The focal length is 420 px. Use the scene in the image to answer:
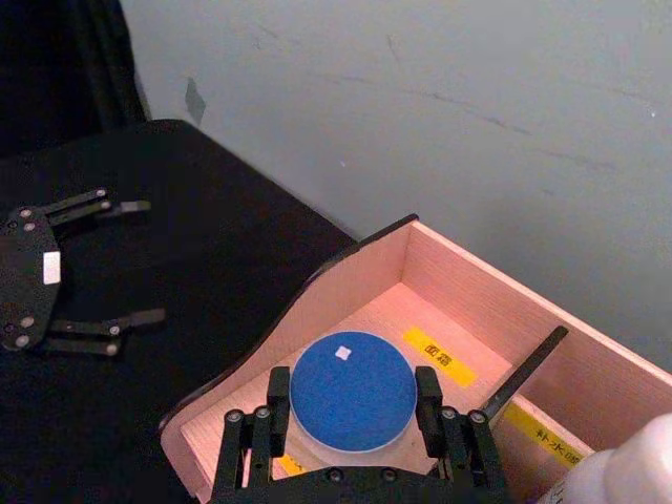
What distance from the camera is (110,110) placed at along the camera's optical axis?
2.508 ft

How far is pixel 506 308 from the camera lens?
23.4 centimetres

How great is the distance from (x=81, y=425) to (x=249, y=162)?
39.9 centimetres

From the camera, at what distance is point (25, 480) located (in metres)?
0.271

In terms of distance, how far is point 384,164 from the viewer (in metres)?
0.393

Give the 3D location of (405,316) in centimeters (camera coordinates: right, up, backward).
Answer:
(4.8, -4.3, -27.7)

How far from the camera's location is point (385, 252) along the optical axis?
264mm

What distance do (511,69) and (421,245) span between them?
0.422 feet

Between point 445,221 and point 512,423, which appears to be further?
point 445,221

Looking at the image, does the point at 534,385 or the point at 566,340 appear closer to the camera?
the point at 566,340

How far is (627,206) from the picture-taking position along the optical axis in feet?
0.825

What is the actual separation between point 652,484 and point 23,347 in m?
0.257

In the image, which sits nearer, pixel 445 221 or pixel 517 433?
pixel 517 433

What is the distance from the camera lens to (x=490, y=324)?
24.9 cm

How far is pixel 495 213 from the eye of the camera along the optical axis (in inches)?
12.81

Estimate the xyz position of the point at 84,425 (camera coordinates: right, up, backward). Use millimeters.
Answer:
(-181, -127, -299)

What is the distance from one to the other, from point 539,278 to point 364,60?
231 mm

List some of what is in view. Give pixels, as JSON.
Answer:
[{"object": "blue-lidded clear jar", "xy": [352, 392]}]
